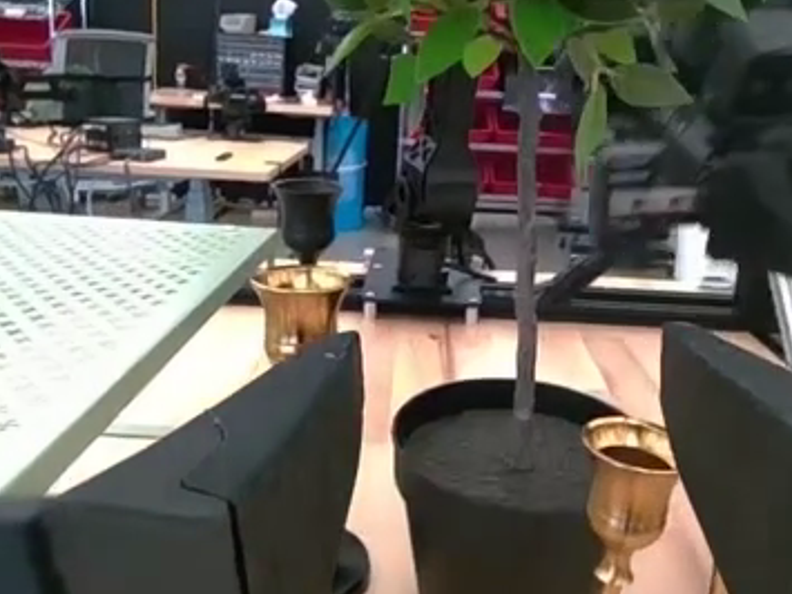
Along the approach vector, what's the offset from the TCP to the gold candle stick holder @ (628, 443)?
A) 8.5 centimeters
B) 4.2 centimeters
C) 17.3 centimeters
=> A
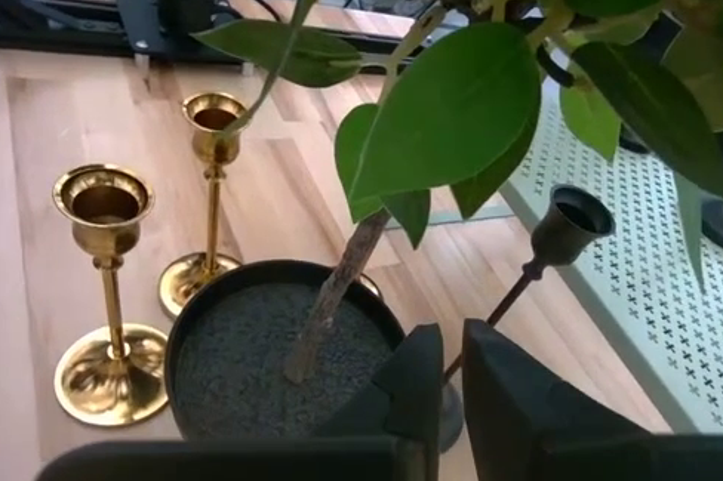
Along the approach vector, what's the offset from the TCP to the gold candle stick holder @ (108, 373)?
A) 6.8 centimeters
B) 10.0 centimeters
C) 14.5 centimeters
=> C
